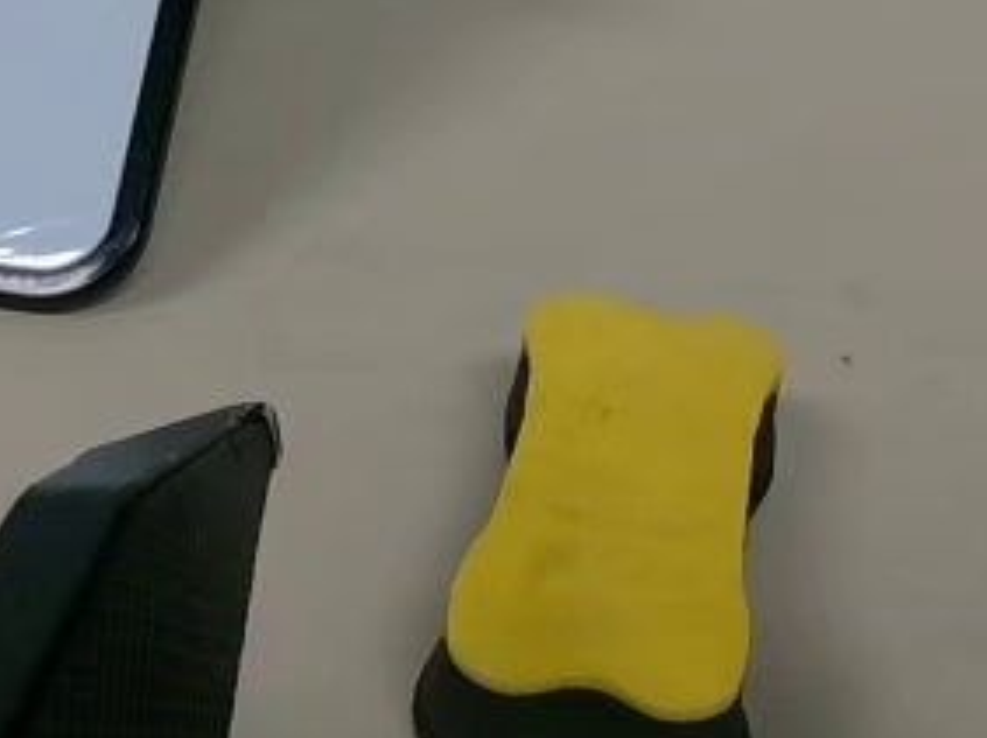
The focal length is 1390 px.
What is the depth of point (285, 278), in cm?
24.1
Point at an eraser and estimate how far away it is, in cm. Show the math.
Position in the image: (610, 540)
Edge pixels: (478, 533), (746, 581)
Size in the image = sqrt((746 - 478)^2 + (581 - 533)^2) = 272 px
Physical size ≈ 3.4 cm
Distance from the camera = focal length * physical size / size in the image = 1390 * 3.4 / 272 = 17.4 cm
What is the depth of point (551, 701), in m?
0.161
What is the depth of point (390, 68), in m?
0.302
